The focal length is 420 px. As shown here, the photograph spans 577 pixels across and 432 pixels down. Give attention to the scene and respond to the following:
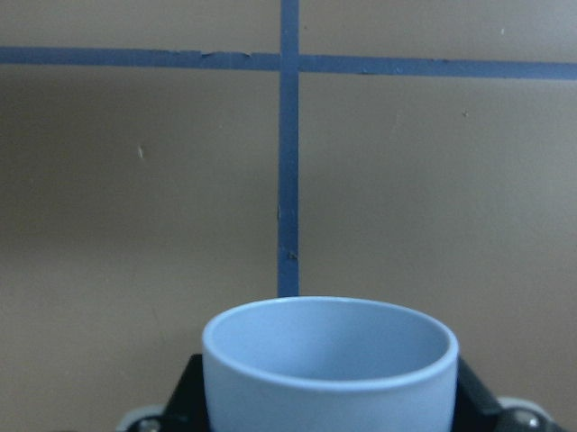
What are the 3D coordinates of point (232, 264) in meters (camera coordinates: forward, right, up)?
(0.199, -0.027, -0.022)

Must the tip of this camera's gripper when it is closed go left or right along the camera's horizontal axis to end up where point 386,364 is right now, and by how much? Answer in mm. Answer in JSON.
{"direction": "right", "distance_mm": 22}

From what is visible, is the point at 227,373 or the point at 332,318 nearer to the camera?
the point at 227,373

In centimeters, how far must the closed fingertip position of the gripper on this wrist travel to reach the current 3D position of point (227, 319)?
4.2

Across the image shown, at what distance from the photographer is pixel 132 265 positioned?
0.20 meters

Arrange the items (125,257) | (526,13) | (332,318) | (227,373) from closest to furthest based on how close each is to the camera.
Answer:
(227,373) → (332,318) → (125,257) → (526,13)

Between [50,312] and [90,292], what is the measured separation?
2.0 centimetres

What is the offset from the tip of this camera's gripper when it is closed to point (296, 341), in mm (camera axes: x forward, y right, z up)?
(1, -10, 10)

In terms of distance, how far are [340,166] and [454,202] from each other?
0.06 m

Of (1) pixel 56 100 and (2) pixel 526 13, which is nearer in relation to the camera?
(1) pixel 56 100

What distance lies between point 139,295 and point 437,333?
13.3 centimetres

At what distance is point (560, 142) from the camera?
217 millimetres

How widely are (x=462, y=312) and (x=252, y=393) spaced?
0.13m

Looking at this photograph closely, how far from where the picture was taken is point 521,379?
0.20 metres

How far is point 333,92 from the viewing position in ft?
0.70

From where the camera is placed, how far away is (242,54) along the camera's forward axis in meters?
0.21

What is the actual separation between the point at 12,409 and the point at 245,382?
13.9 centimetres

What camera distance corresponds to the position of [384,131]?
0.21m

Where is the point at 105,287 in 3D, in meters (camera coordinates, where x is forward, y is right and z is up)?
(0.194, -0.086, -0.032)

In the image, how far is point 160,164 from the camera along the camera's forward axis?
0.20 metres

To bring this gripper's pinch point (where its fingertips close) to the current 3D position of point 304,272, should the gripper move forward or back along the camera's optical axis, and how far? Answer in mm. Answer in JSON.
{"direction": "forward", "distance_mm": 39}

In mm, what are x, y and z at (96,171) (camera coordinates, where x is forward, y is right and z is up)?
(202, -93, 22)

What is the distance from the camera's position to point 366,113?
0.21m

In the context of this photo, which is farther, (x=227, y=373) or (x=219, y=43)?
(x=219, y=43)

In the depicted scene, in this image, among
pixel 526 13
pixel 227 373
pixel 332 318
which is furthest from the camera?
pixel 526 13

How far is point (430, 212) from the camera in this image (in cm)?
20.8

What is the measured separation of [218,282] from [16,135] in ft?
0.40
